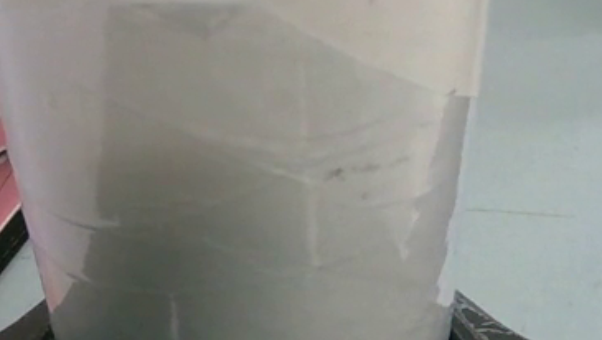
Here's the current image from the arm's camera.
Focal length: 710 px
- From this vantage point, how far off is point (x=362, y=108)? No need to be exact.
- Roughly 7 centimeters from the viewpoint.
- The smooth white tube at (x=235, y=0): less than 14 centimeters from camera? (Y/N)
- Y
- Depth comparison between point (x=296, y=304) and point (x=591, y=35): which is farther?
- My answer is point (x=591, y=35).
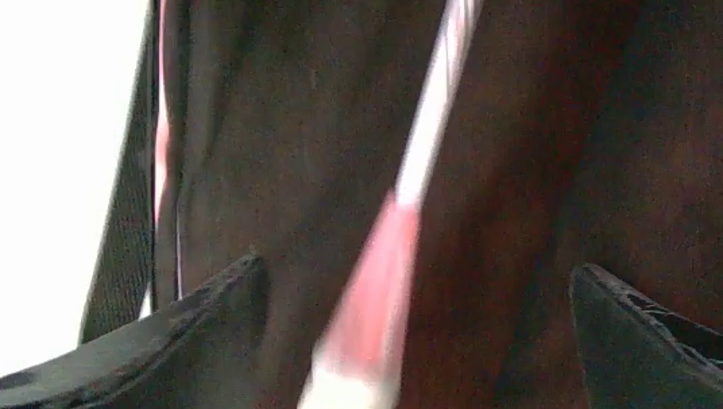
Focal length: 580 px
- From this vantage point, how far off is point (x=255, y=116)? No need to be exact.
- Roughly 19 centimeters from the viewpoint.
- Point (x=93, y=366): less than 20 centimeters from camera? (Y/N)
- Y
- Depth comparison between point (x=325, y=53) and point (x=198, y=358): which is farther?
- My answer is point (x=325, y=53).
